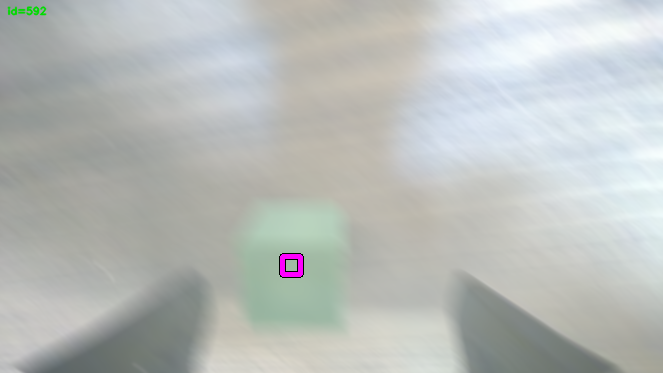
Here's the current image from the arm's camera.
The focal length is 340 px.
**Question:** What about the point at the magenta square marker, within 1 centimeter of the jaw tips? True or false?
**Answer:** False.

